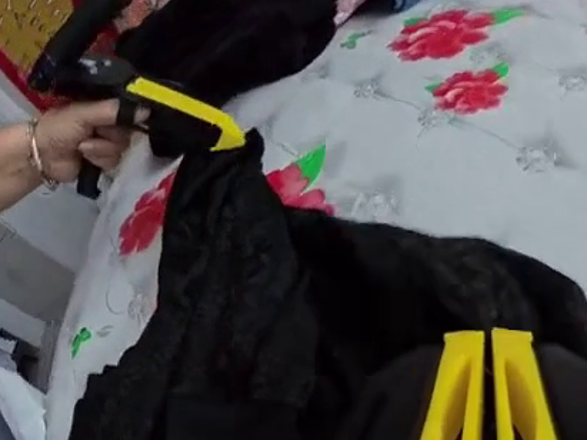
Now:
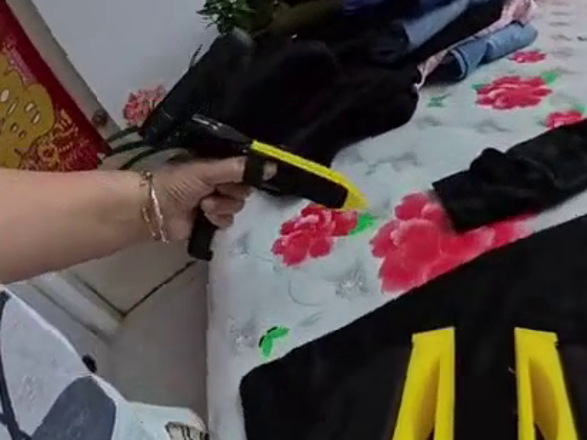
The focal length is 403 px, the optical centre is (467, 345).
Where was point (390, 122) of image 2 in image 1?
[283, 66]
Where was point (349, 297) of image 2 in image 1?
[132, 313]
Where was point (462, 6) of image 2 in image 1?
out of view
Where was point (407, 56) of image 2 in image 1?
out of view
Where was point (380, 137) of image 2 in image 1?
[269, 86]
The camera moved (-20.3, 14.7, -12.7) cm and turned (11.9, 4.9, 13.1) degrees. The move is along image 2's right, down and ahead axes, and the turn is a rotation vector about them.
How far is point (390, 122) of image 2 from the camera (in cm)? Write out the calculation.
Same point in image 1: (283, 66)
Lens distortion: too large to triangulate
Estimated depth: about 55.0 cm
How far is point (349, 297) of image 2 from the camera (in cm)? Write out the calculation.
Same point in image 1: (132, 313)
Lens distortion: too large to triangulate
Estimated depth: about 38.3 cm
